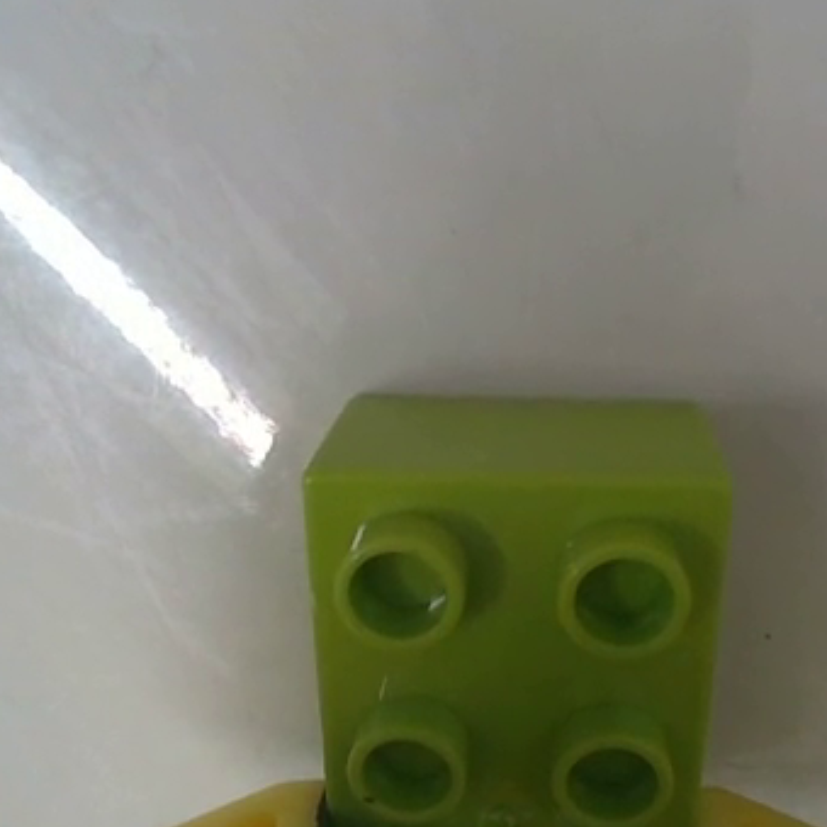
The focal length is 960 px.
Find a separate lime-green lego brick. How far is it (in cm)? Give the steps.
Location: (516, 558)
Opposite edges: (324, 735), (704, 735)
Apparent size = 704 − 324 = 380 px
Actual size ≈ 3.1 cm
Distance = focal length × actual size ÷ apparent size = 960 × 3.1 ÷ 380 = 7.8 cm
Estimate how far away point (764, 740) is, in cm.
9.9
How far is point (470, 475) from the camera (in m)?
0.07
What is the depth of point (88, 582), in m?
0.10
